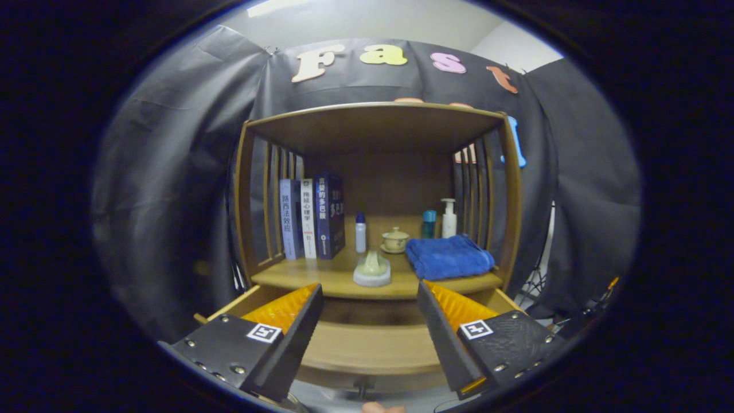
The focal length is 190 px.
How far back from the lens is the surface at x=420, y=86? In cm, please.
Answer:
roughly 59.0 centimetres
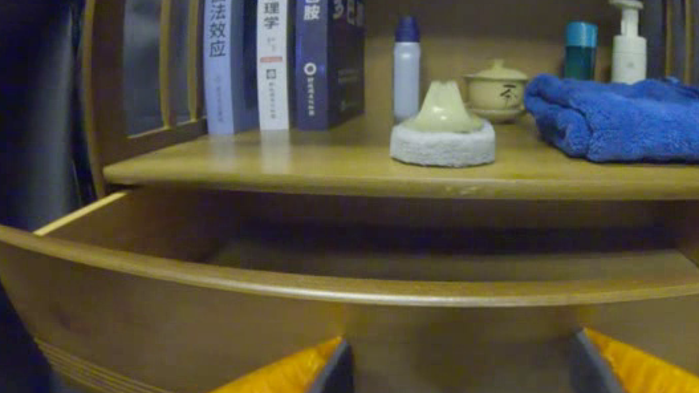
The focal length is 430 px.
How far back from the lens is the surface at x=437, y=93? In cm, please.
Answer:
roughly 29.6 centimetres
